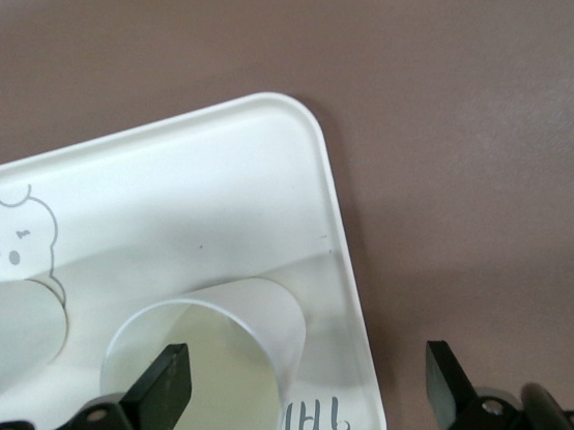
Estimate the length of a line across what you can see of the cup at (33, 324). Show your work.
Real size ≈ 5.7 cm
Endpoints: (33, 281), (33, 372)
Size in pixels = 372 - 281 = 91 px
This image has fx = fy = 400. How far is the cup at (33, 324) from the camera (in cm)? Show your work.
Distance from the camera = focal length · real size / size in pixels = 400 · 5.7 / 91 = 25.1 cm
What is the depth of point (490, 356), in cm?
21.8
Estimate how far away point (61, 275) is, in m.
0.259
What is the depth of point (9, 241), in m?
0.264
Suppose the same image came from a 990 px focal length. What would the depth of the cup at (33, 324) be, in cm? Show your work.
Distance from the camera = focal length · real size / size in pixels = 990 · 5.7 / 91 = 62.0 cm
